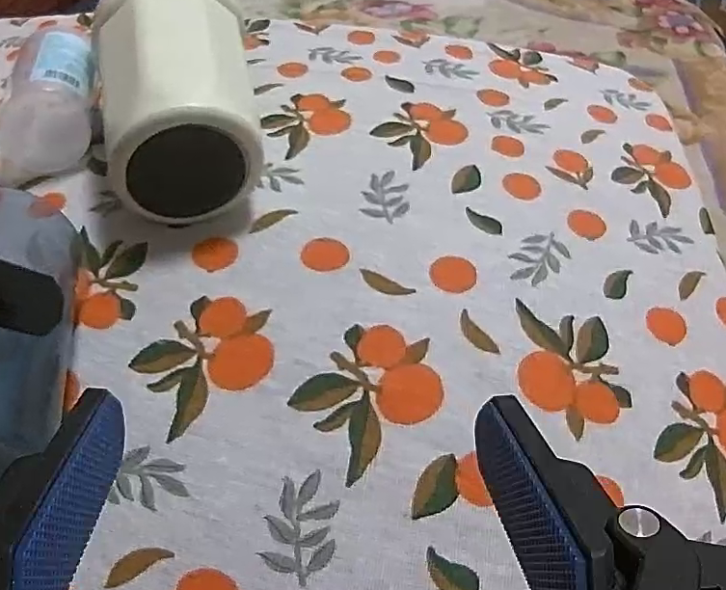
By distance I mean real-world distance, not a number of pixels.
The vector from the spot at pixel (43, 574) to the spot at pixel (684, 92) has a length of 43.5 inches.
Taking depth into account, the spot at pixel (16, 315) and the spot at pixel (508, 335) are 7.1 inches apart.
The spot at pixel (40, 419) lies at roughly 6.3 inches from the camera.
